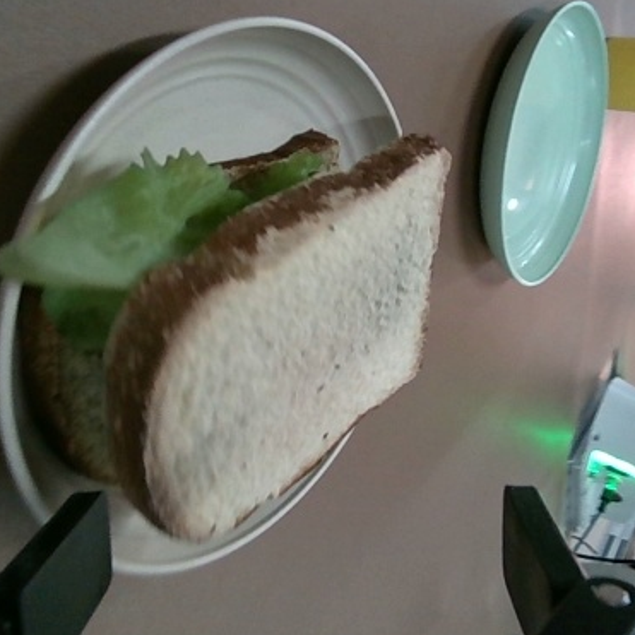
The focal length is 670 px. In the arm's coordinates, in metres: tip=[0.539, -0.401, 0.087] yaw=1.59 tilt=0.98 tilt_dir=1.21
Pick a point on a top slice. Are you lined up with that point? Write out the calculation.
Top slice: at (296, 329)
Spot straight below the gripper: (218, 451)
Gap right in the picture ≈ 0.033 m
Gap up in the picture ≈ 0.023 m
Picture right, in the arm's axes = (cos(yaw), sin(yaw)) = (cos(1.59), sin(1.59)) = (-0.019, 1.000)
Picture up, in the arm's axes = (-sin(yaw), cos(yaw)) = (-1.000, -0.019)
Move = gap right × picture right + gap up × picture up = 0.033 × (-0.019, 1.000) + 0.023 × (-1.000, -0.019) = (-0.024, 0.033) m
Goal = tip + move = (0.539, -0.401) + (-0.024, 0.033) = (0.515, -0.368) m
Length of the move = √((-0.024)² + 0.033²) = 0.041 m
Lined up (within 0.02 m)? 0.041 ≥ 0.02, so no
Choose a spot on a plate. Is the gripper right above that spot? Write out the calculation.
Plate: at (230, 89)
Spot straight below the gripper: (218, 451)
Gap right in the picture ≈ 0.075 m
Gap up in the picture ≈ 0.083 m
Picture right, in the arm's axes = (cos(yaw), sin(yaw)) = (cos(1.59), sin(1.59)) = (-0.019, 1.000)
Picture up, in the arm's axes = (-sin(yaw), cos(yaw)) = (-1.000, -0.019)
Move = gap right × picture right + gap up × picture up = 0.075 × (-0.019, 1.000) + 0.083 × (-1.000, -0.019) = (-0.084, 0.073) m
Goal = tip + move = (0.539, -0.401) + (-0.084, 0.073) = (0.455, -0.328) m
Length of the move = √((-0.084)² + 0.073²) = 0.111 m
Lined up (within 0.02 m)? 0.111 ≥ 0.02, so no
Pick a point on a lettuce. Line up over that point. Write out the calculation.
Lettuce: at (122, 221)
Spot straight below the gripper: (218, 451)
Gap right in the picture ≈ 0.004 m
Gap up in the picture ≈ 0.060 m
Picture right, in the arm's axes = (cos(yaw), sin(yaw)) = (cos(1.59), sin(1.59)) = (-0.019, 1.000)
Picture up, in the arm's axes = (-sin(yaw), cos(yaw)) = (-1.000, -0.019)
Move = gap right × picture right + gap up × picture up = 0.004 × (-0.019, 1.000) + 0.060 × (-1.000, -0.019) = (-0.060, 0.003) m
Goal = tip + move = (0.539, -0.401) + (-0.060, 0.003) = (0.479, -0.398) m
Length of the move = √((-0.060)² + 0.003²) = 0.060 m
Lined up before the move (within 0.02 m)? 0.060 ≥ 0.02, so no
